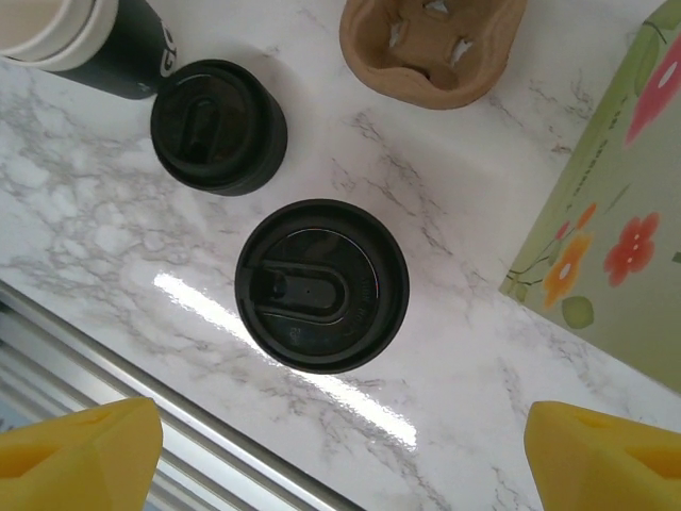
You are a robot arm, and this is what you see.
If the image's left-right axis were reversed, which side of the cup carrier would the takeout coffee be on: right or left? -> right
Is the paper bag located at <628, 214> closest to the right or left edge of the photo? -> right
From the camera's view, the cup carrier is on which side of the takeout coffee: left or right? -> right
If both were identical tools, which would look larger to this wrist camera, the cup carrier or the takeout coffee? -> the takeout coffee
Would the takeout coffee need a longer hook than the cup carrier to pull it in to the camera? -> no
